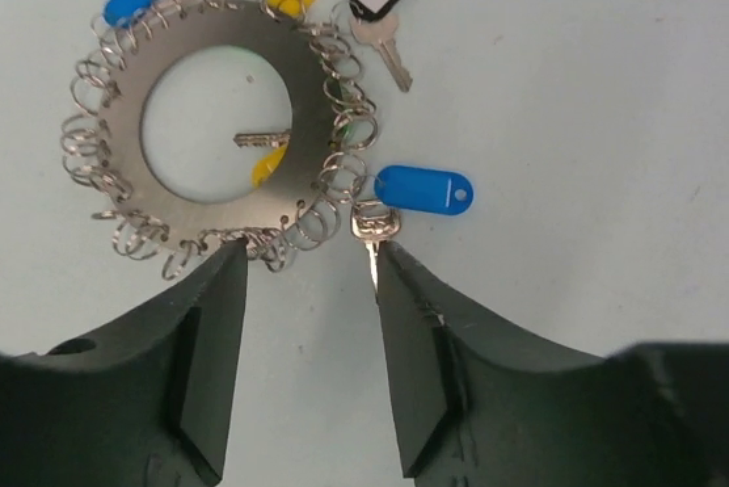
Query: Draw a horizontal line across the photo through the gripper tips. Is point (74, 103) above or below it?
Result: above
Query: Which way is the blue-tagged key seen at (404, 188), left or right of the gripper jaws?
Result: right
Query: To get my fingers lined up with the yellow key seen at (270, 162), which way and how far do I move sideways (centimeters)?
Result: left: 2.3 centimeters
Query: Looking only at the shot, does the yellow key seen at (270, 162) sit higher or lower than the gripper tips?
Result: higher
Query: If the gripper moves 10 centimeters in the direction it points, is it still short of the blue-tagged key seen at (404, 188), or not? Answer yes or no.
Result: no
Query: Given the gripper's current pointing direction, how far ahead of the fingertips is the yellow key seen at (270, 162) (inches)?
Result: around 4.1 inches
